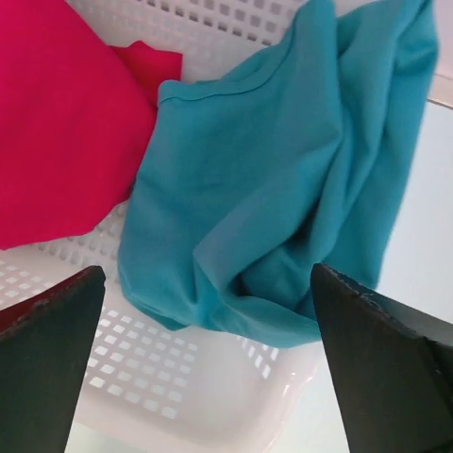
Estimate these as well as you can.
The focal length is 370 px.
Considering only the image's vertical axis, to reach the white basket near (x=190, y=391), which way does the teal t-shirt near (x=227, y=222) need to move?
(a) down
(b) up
a

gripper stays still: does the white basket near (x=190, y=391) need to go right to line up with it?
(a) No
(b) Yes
b

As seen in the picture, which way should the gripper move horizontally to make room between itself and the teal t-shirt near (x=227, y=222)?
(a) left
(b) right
a

